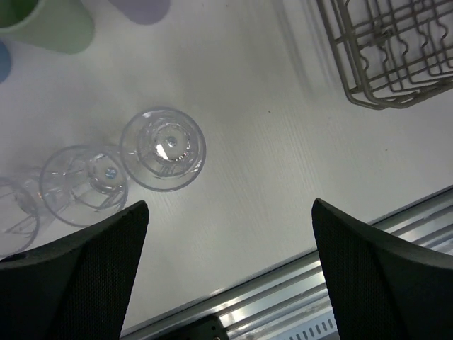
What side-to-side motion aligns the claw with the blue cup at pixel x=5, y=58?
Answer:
left 25.1 centimeters
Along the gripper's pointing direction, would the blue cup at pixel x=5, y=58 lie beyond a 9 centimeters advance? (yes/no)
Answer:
yes
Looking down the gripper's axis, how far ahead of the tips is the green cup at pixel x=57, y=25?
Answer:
16.9 centimeters
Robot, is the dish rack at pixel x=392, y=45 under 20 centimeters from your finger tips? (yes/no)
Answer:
no
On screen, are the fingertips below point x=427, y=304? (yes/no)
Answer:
no
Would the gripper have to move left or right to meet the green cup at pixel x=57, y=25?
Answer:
left
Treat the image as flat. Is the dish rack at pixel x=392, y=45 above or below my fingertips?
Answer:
above
